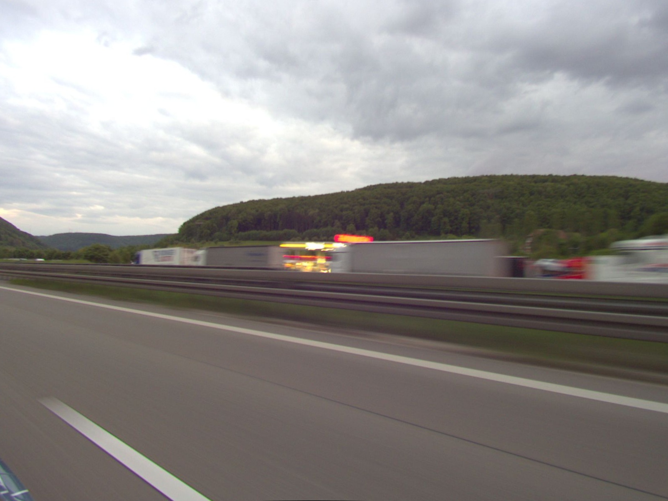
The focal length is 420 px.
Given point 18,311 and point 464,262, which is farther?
point 464,262

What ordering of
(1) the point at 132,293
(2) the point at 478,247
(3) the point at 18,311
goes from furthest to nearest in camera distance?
(2) the point at 478,247, (1) the point at 132,293, (3) the point at 18,311

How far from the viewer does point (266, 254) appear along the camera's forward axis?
48.2 metres

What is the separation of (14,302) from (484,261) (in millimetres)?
28639

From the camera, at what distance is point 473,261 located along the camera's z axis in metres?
32.4

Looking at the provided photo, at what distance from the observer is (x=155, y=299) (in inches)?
542

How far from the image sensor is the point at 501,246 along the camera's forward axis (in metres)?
33.1

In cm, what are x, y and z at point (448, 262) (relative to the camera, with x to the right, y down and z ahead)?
(910, 92, 3370)

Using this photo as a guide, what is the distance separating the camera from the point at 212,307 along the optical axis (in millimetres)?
11813

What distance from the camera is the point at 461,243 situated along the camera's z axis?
109 feet

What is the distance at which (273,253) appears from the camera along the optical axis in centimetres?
4808

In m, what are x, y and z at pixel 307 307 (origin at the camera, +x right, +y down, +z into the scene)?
(-0.68, 1.44, 10.68)

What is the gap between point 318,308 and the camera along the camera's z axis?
1063cm

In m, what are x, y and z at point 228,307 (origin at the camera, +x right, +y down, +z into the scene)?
(-2.99, 1.57, 11.71)

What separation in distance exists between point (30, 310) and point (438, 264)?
93.6 feet

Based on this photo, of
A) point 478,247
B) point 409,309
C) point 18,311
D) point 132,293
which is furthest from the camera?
point 478,247

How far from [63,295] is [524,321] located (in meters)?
16.3

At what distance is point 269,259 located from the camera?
157 feet

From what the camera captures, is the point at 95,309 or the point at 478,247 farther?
the point at 478,247

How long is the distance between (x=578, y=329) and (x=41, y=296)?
57.3 feet

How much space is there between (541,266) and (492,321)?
52.8m

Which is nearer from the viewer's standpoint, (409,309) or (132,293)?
(409,309)

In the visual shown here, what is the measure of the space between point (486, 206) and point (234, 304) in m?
22.7
